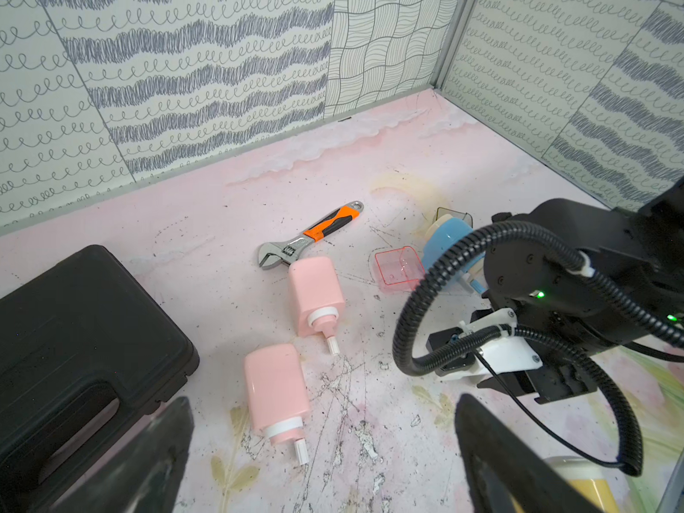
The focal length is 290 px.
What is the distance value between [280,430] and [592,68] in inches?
32.08

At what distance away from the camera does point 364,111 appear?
711 millimetres

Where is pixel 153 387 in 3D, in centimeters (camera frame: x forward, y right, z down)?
(26.5, -18.0, 11.6)

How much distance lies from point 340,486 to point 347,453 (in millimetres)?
27

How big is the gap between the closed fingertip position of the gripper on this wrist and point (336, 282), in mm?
236

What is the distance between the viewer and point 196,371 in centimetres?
32.8

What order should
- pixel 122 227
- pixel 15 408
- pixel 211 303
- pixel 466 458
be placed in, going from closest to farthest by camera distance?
pixel 466 458
pixel 15 408
pixel 211 303
pixel 122 227

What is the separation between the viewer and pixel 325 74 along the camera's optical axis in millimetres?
588

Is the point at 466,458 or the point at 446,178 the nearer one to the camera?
the point at 466,458

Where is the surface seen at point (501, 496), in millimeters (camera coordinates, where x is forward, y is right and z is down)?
(84, 43, 62)

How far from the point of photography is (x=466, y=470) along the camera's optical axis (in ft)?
0.31

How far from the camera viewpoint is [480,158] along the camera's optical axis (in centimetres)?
63.7

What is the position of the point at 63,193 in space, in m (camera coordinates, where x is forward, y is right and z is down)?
(0.427, -0.445, -0.094)

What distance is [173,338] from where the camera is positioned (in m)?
0.28

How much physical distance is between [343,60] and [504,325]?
573mm

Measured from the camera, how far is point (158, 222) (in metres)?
0.43

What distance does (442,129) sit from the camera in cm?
68.1

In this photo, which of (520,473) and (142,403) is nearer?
(520,473)

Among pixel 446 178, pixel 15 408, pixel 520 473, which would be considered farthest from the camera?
pixel 446 178

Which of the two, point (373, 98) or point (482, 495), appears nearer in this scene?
point (482, 495)

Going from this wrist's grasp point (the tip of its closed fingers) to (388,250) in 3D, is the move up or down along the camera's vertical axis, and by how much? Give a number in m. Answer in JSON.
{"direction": "up", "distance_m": 0.058}

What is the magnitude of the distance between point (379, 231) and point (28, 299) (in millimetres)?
446

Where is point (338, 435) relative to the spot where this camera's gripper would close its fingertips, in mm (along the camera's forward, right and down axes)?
(221, 1, 134)

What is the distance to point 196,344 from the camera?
34.4 centimetres

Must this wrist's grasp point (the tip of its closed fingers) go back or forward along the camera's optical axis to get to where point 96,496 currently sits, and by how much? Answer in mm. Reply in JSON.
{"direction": "back", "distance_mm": 39}

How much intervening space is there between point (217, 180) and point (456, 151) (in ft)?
1.64

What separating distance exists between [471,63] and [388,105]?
263 mm
